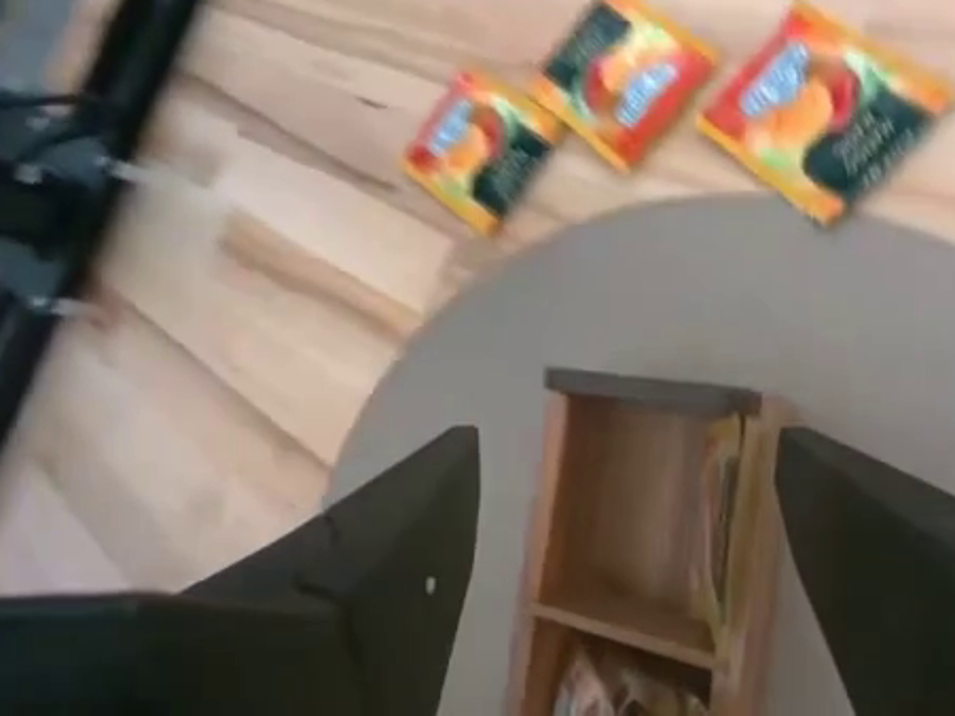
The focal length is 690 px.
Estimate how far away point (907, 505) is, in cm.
7.7
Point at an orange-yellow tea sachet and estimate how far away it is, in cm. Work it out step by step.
Position in the image: (826, 104)
Opposite edges: (765, 179), (880, 47)
Size in pixels = √((880 − 765)² + (179 − 47)²) = 175 px
True size ≈ 6.5 cm
Distance from the camera = focal length × true size / size in pixels = 690 × 6.5 / 175 = 25.6 cm
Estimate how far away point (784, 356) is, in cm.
26.0
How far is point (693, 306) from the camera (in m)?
0.280
